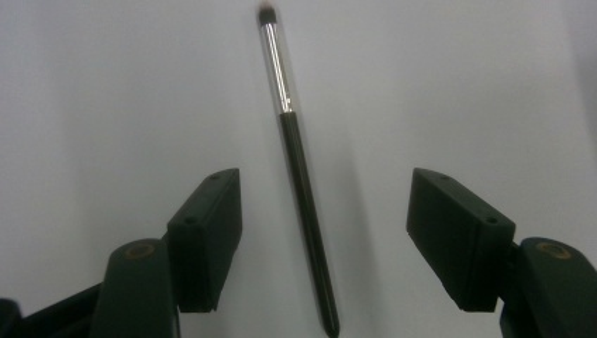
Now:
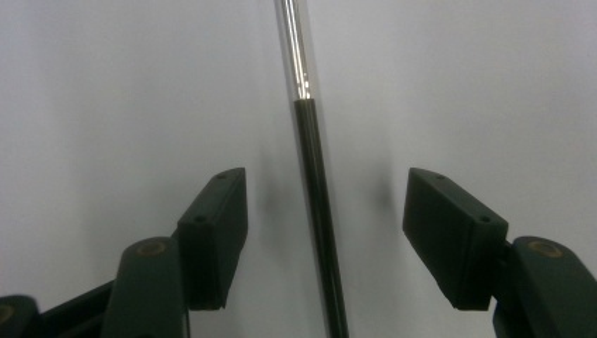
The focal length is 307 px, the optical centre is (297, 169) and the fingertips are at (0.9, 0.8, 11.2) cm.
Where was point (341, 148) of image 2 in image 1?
[323, 155]
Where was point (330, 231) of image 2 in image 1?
[318, 229]
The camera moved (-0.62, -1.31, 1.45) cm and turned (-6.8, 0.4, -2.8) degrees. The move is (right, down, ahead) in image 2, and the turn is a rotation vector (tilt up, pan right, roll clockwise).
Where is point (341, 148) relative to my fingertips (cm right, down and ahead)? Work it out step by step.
Same point in image 1: (323, 155)
Lens distortion: small
Without the rotation = (323, 155) rotated by (6.8, -0.4, 2.8) degrees = (323, 119)
Disparity in y = 119 - 148 = -29 px
Pixels from centre = 119 - 169 = -50 px
Depth = (focal length * move down - pixels from centre * move ahead) / disparity = (307 * (-1.31) - (-50) * 1.45) / (-29) = (-402.17 - (-72.5)) / (-29) = -329.67 / (-29) = 11.4 cm
Right of the camera = (x - centre x) * depth / focal length = (341 - 297) * 11.4 / 307 = 1.6 cm
Down from the camera = (y - centre y) * depth / focal length = (148 - 169) * 11.4 / 307 = -0.8 cm
From the fingertips = (right, down, depth) - fingertips = (1.6, -0.8, 11.4) - (0.9, 0.8, 11.2) = (0.7, -1.6, 0.2) cm
Between the fingers? maybe
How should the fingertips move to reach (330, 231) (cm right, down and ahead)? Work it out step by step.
Same point in image 1: (318, 229)
Lens distortion: small
Without the rotation = (318, 229) rotated by (6.8, -0.4, 2.8) degrees = (314, 193)
Disparity in y = 193 - 231 = -38 px
Pixels from centre = 193 - 169 = 24 px
Depth = (focal length * move down - pixels from centre * move ahead) / disparity = (307 * (-1.31) - 24 * 1.45) / (-38) = (-402.17 - 34.8) / (-38) = -436.97 / (-38) = 11.5 cm
Right of the camera = (x - centre x) * depth / focal length = (330 - 297) * 11.5 / 307 = 1.2 cm
Down from the camera = (y - centre y) * depth / focal length = (231 - 169) * 11.5 / 307 = 2.3 cm
From the fingertips = (right, down, depth) - fingertips = (1.2, 2.3, 11.5) - (0.9, 0.8, 11.2) = (0.3, 1.5, 0.3) cm
Between the fingers? maybe
